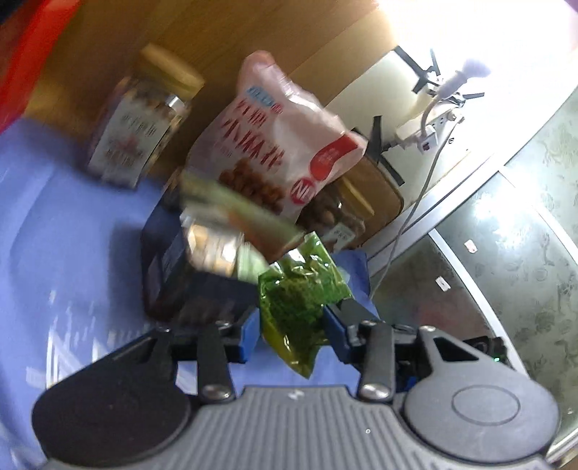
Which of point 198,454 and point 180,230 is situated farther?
point 180,230

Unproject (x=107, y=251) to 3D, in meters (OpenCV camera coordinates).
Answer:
(-0.173, 0.004, 0.205)

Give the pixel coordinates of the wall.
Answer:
(470, 43)

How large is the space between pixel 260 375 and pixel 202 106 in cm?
34.7

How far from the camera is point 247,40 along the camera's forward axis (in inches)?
10.69

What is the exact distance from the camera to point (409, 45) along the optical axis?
1.105 ft

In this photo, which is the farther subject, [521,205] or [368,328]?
[521,205]

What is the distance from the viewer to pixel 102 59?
0.21 meters

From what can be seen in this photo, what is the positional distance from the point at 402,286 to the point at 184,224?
616mm

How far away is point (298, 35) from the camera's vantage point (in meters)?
0.28

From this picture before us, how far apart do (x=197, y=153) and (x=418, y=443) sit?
375 mm

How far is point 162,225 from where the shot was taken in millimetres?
222

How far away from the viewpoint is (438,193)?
65.5 cm

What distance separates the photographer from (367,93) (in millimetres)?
401

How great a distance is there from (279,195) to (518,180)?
63.9 cm

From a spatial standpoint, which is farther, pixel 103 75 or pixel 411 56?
pixel 411 56

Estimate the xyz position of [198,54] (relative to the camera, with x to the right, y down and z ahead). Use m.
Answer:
(-0.125, -0.251, 0.266)

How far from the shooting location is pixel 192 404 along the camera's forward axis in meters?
0.06
